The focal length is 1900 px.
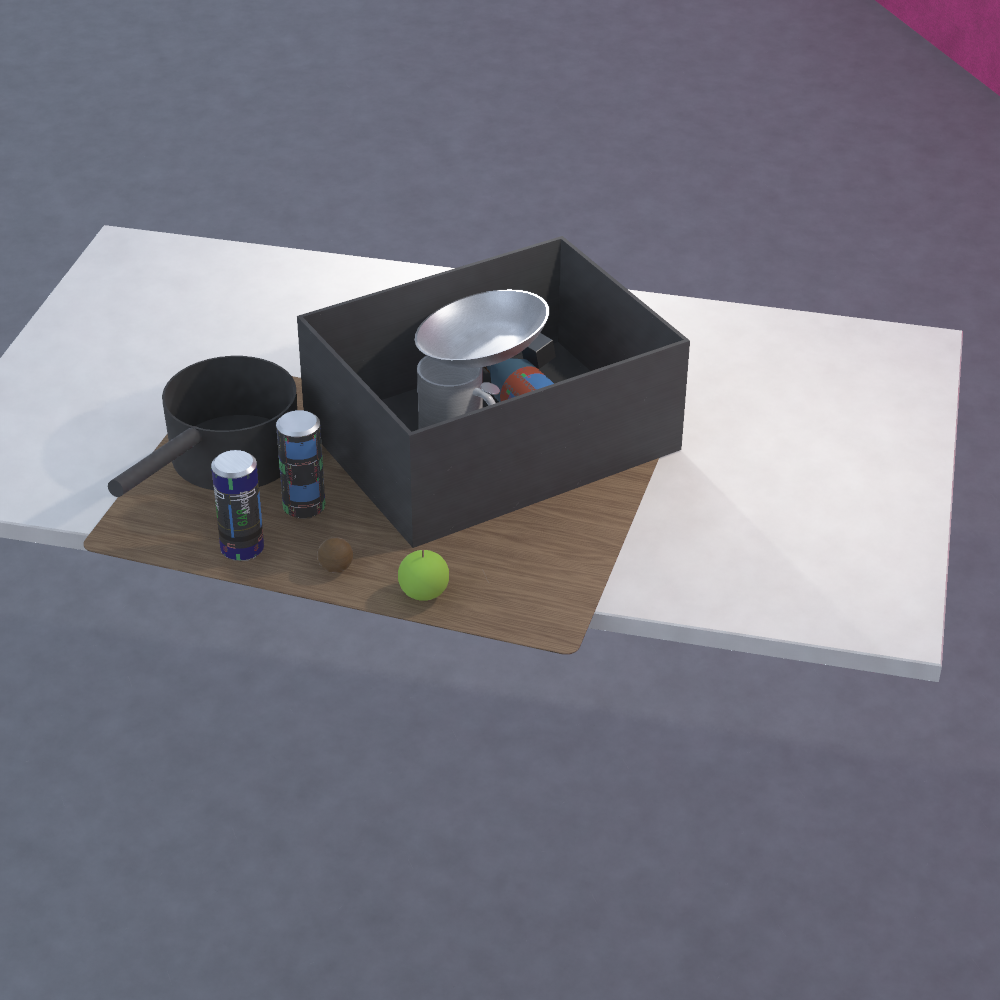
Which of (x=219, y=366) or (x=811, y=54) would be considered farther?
(x=811, y=54)

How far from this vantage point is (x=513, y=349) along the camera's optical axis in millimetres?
2379

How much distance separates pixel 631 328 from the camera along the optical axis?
2486mm

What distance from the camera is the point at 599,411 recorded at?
236.3cm

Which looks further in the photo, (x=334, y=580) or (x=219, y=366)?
(x=219, y=366)

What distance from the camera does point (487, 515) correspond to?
2359mm

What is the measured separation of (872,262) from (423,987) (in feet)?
7.460

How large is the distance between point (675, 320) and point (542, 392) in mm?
501

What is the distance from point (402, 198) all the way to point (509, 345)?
7.379 feet

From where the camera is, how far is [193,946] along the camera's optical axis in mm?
2830

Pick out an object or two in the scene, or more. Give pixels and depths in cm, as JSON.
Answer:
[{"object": "bowl", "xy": [482, 328], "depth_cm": 250.4}, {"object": "pot", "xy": [218, 407], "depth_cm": 252.0}]

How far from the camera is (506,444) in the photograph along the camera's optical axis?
2309 mm

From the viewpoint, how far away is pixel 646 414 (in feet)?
7.911

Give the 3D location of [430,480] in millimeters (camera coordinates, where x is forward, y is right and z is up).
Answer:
(2274, -83, 23)

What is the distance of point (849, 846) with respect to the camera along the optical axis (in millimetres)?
2992

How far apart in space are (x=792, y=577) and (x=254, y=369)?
0.751m

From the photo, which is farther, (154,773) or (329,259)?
(154,773)

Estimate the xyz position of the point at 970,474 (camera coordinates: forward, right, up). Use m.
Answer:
(3.757, 0.931, 0.050)
